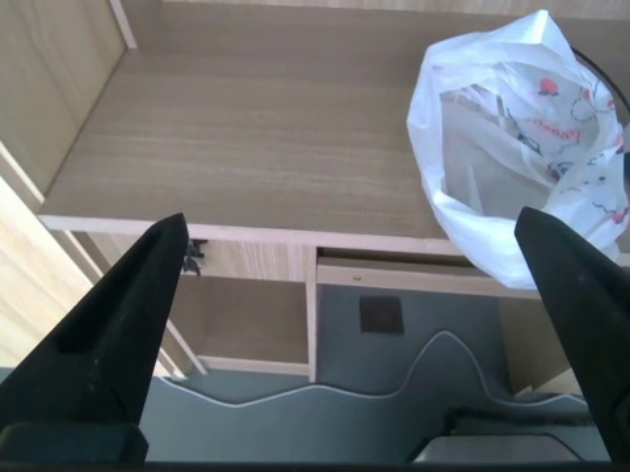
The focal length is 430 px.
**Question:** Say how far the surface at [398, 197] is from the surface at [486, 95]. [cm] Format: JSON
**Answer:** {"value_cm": 21.9}

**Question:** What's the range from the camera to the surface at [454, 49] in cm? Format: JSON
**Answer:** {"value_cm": 51.7}

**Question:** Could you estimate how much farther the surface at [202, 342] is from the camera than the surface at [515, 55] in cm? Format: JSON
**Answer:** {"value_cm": 49.0}

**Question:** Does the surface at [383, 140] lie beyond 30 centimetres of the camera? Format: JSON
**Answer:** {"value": true}

